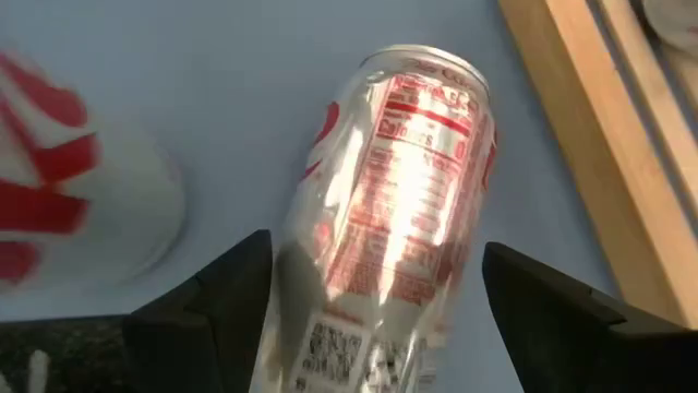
Q1. what is distance of point (x=434, y=287) to the camera
(a) 6.1 centimetres
(b) 15.2 centimetres
(c) 9.7 centimetres
A1. c

Q2. Find the distance between point (x=417, y=54) and the camera.
(a) 11.1 centimetres
(b) 3.4 centimetres
(c) 6.1 centimetres
(d) 1.9 centimetres
A2. a

Q3. quick q: point (x=151, y=271) farther from cam than point (x=521, y=341)?
(a) Yes
(b) No
A3. a

Q4. How far do you reckon point (x=151, y=271) is from point (x=423, y=144)?
(a) 12.1 centimetres
(b) 5.8 centimetres
A4. a

Q5. Has point (x=122, y=226) got more than 20 centimetres of space between it and the camera?
(a) No
(b) Yes
A5. a

Q6. Could you estimate how far point (x=362, y=313) is from the camera?
(a) 5.7 centimetres
(b) 8.9 centimetres
A6. b

Q7. What's the distance to point (x=423, y=144) from the camera position?
(a) 5.7 centimetres
(b) 9.9 centimetres
A7. b

Q8. Let me check the distance from point (x=122, y=226) to point (x=417, y=54).
(a) 10.8 centimetres
(b) 3.4 centimetres
(c) 6.1 centimetres
A8. a

